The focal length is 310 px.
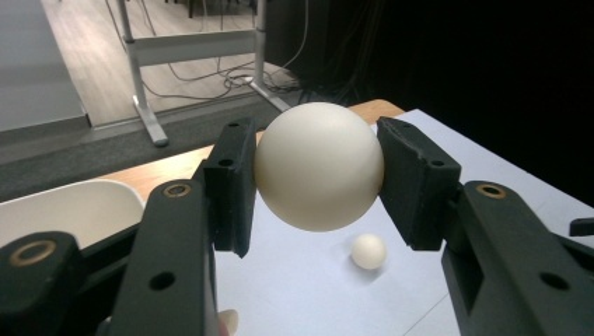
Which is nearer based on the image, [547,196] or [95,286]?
[95,286]

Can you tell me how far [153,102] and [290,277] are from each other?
6.075 feet

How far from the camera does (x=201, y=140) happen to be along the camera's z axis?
1.643m

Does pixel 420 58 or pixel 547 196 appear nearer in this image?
pixel 547 196

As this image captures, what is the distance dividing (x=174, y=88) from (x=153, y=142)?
65.7 cm

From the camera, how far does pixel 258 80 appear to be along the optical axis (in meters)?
2.119

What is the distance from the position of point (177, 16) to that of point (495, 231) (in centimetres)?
386.8

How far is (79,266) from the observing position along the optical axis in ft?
0.203

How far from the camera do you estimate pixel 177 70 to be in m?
2.258

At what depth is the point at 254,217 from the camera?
1.300ft

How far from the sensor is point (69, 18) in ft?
9.400

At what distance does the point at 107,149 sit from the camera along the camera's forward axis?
1488 millimetres

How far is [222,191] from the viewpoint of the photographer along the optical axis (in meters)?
0.081

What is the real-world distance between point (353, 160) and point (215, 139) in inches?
64.64

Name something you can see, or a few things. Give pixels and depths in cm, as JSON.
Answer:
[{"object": "cream ball", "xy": [318, 165], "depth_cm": 9.7}]

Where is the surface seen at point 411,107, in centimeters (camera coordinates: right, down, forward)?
(58.2, -31.0, 154.2)

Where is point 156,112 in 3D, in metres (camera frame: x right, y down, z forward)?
(-0.835, -0.328, 1.799)

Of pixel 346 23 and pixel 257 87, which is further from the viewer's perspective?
pixel 257 87
